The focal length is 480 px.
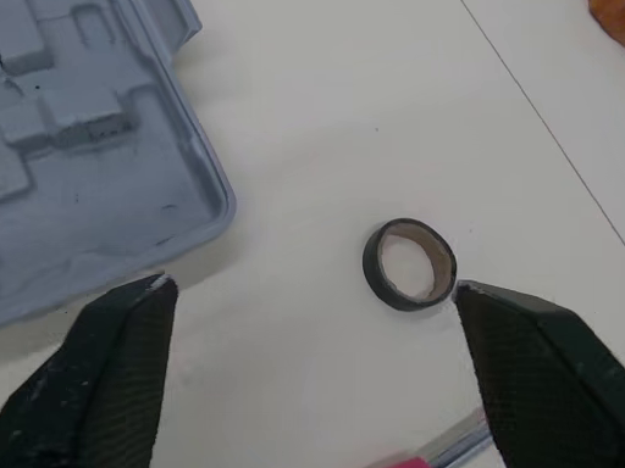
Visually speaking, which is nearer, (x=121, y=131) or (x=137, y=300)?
(x=137, y=300)

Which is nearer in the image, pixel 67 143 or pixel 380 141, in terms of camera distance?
pixel 67 143

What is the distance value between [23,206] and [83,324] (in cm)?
14.0

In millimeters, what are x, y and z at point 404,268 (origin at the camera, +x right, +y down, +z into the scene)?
(44, 17, 236)

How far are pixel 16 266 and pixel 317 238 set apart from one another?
12.6cm

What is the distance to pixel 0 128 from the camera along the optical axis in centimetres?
18.6

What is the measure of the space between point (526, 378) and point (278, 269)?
5.78 inches

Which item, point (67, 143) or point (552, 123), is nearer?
point (67, 143)

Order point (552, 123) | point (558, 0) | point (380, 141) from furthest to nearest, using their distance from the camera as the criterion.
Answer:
1. point (558, 0)
2. point (552, 123)
3. point (380, 141)

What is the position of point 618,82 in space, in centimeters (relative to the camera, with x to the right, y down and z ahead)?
(20.0, -9.9, 33.1)

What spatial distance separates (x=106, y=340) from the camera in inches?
2.60

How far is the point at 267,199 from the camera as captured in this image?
0.223 m

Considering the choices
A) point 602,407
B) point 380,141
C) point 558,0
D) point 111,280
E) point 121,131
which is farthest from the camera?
point 558,0

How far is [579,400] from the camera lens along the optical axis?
6.5 centimetres

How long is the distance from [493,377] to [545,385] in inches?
0.69

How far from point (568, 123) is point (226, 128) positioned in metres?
0.211

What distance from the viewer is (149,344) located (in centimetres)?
8.0

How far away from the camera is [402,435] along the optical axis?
0.210 m

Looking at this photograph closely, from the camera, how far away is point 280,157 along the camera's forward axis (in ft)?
0.760

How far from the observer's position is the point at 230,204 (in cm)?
19.3

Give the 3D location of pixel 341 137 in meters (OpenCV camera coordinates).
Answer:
(0.014, -0.049, 0.247)

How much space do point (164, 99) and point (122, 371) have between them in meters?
0.169

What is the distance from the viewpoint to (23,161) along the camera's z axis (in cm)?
18.7
